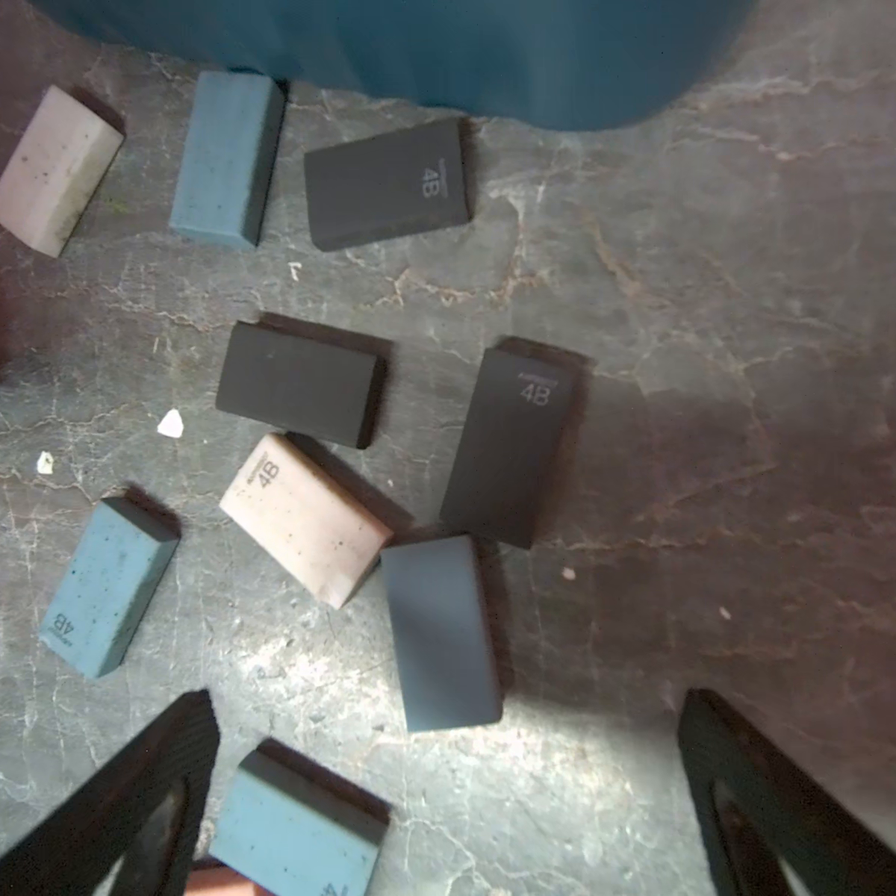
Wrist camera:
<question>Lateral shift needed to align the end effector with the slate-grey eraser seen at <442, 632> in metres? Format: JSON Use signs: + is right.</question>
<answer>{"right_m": -0.002}</answer>
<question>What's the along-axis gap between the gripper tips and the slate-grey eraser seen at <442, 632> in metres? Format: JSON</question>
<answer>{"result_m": 0.033}</answer>
